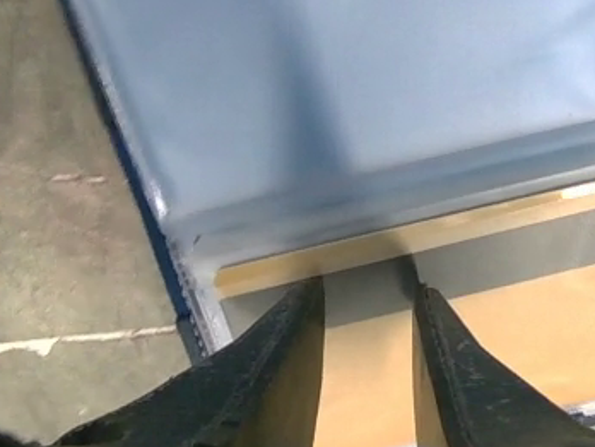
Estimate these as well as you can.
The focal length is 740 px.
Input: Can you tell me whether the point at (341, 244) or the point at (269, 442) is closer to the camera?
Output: the point at (269, 442)
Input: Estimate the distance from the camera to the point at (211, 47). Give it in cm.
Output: approx. 12.8 cm
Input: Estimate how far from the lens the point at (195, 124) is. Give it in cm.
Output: approx. 13.5 cm
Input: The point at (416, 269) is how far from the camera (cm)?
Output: approx. 15.1 cm
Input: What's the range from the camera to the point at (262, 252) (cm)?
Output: approx. 14.9 cm
